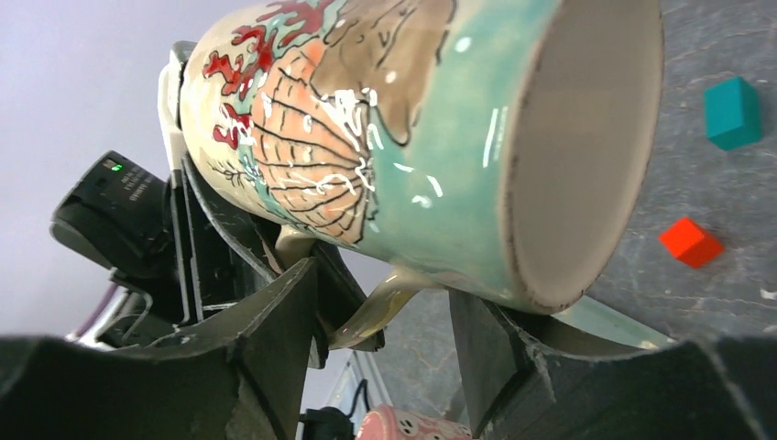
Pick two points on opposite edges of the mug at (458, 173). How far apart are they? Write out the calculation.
True size ≈ 14.4 cm
Opposite edges: (202, 173), (644, 173)
Size in the image = 644 − 202 = 442 px
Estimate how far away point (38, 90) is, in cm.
59.8
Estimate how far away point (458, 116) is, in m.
0.070
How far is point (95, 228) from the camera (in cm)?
23.7
